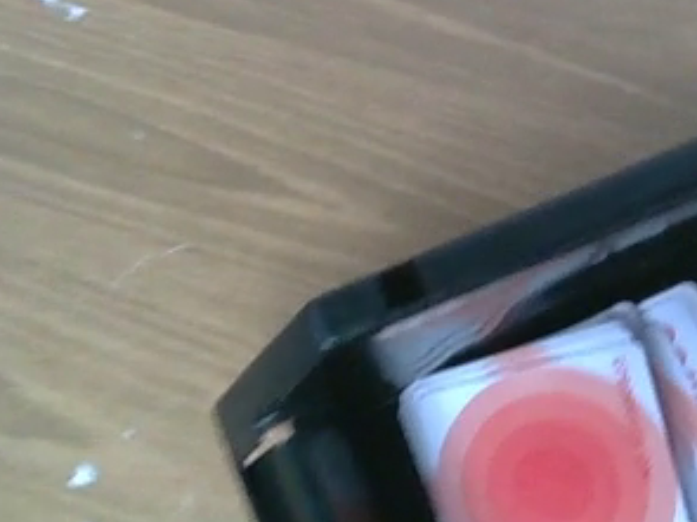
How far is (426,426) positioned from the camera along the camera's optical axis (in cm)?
21.3

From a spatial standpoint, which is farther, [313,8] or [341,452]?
[313,8]

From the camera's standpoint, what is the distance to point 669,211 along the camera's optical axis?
14.8cm

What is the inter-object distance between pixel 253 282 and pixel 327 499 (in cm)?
7.3

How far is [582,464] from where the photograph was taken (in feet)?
0.65

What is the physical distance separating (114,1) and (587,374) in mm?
170

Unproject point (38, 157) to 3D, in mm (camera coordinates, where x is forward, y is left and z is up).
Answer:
(270, 85, 29)

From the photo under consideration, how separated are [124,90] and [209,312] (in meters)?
0.07

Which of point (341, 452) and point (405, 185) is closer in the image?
point (341, 452)

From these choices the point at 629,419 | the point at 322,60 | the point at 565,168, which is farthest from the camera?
the point at 322,60

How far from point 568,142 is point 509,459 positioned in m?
0.08

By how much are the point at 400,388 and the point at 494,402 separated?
0.03m

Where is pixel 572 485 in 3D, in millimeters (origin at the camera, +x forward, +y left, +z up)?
(199, -50, -50)

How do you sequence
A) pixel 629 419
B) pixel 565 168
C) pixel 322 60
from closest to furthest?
pixel 629 419 → pixel 565 168 → pixel 322 60

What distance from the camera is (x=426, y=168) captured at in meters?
0.24

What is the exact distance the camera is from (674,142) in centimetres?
22.6

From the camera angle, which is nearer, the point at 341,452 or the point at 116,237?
the point at 341,452

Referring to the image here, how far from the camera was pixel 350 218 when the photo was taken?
0.24 metres

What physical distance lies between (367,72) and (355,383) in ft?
0.31

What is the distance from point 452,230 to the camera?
236mm

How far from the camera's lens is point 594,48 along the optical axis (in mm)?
236

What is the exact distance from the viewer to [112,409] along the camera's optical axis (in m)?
0.25

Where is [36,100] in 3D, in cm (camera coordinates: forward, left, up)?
(27.4, 8.6, 4.5)
